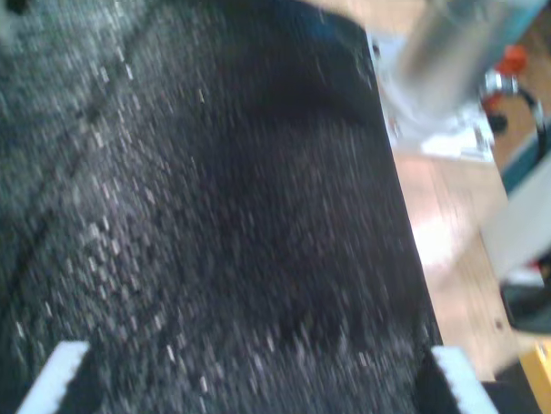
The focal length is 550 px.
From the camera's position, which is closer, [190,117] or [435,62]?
[190,117]

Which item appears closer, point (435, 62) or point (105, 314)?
point (105, 314)

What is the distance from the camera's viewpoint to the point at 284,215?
1.347ft

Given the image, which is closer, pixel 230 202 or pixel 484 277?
pixel 230 202

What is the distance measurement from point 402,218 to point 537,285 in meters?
0.150

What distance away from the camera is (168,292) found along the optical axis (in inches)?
13.75

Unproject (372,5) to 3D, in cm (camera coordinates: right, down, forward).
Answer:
(13.4, -27.9, 77.4)

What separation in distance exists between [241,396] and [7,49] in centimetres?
31.4

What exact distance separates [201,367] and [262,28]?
0.334 m

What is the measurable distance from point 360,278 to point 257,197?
9.6 centimetres

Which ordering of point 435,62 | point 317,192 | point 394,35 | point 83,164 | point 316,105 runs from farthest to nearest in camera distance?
point 394,35 → point 435,62 → point 316,105 → point 317,192 → point 83,164

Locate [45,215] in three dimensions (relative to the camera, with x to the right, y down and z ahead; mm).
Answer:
(-148, 5, 357)

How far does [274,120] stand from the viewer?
46.6cm

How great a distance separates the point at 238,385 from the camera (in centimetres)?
32.8

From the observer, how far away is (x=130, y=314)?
0.334m

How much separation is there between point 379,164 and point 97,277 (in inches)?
9.94

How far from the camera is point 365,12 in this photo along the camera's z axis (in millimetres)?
759

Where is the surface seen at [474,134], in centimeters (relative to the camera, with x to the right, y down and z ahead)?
(23.1, -8.5, 65.1)

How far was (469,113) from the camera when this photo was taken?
0.667 meters

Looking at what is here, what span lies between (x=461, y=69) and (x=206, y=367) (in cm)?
41.9

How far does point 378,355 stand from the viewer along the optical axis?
369 millimetres

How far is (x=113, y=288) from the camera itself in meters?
0.340

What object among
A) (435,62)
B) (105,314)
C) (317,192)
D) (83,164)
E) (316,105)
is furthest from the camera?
(435,62)
